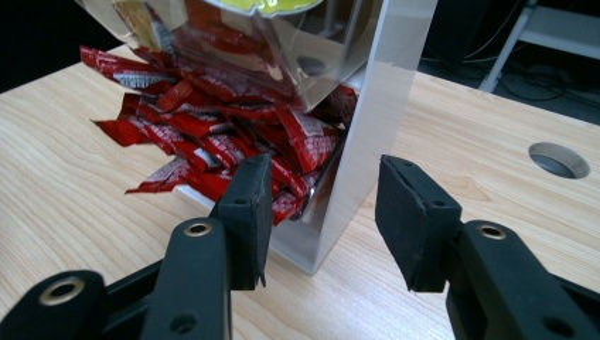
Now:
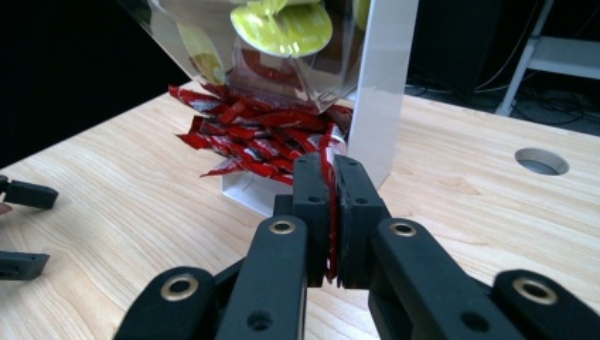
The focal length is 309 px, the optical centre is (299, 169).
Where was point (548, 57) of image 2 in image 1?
[541, 29]
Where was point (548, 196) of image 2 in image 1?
[568, 205]
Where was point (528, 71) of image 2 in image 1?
[518, 43]
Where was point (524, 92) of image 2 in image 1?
[511, 65]
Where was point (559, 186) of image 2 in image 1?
[580, 193]
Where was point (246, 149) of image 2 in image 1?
[198, 150]
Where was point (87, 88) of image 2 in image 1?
[22, 33]
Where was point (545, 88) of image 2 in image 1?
[531, 62]
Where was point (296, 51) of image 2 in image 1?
[271, 6]
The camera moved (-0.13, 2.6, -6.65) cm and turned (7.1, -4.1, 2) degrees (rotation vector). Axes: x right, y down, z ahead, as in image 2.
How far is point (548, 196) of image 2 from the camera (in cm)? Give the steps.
In image 1: (568, 205)
Lens distortion: small
Without the rotation = (568, 205) rotated by (-7.1, 4.1, -2) degrees = (618, 238)
Parallax in x = 618 - 548 = 70 px
Pixels from centre = 618 - 299 = 319 px
Depth = (focal length · move right - pixels from centre · move ahead) / parallax = (309 · (-0.13) - 319 · (-6.65)) / 70 = (-40.17 - (-2121.35)) / 70 = 2081.18 / 70 = 29.7 cm
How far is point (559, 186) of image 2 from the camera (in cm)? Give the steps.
In image 1: (580, 193)
Lens distortion: small
Without the rotation = (580, 193) rotated by (-7.1, 4.1, -2) degrees = (630, 224)
Parallax in x = 630 - 559 = 71 px
Pixels from centre = 630 - 299 = 331 px
Depth = (focal length · move right - pixels from centre · move ahead) / parallax = (309 · (-0.13) - 331 · (-6.65)) / 71 = (-40.17 - (-2201.15)) / 71 = 2160.98 / 71 = 30.4 cm
